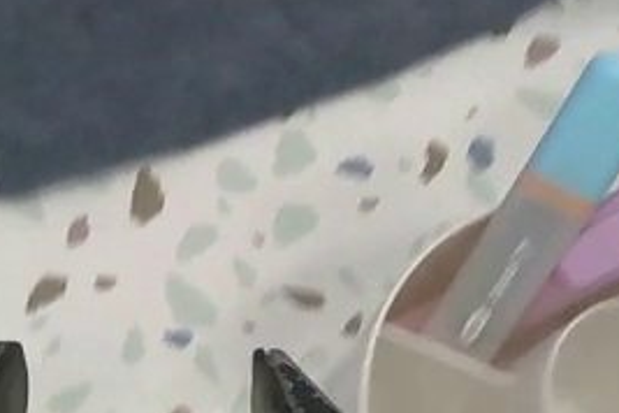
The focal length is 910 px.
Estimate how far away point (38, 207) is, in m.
0.381
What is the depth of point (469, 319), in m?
0.284
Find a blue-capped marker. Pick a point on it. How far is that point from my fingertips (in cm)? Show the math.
Where the fingertips would meet: pixel (136, 365), depth ~ 14.8 cm
Blue-capped marker: pixel (617, 98), depth ~ 25.1 cm
Forward = object depth - fingertip depth = 25.1 - 14.8 = 10.3 cm
Right of the fingertips ~ 12.9 cm
Down from the fingertips ~ -5.7 cm
Total distance = sqrt(forward**2 + right**2 + down**2) = sqrt(10.3**2 + 12.9**2 + (-5.7)**2) = 17.5 cm
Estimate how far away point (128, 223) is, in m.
0.379
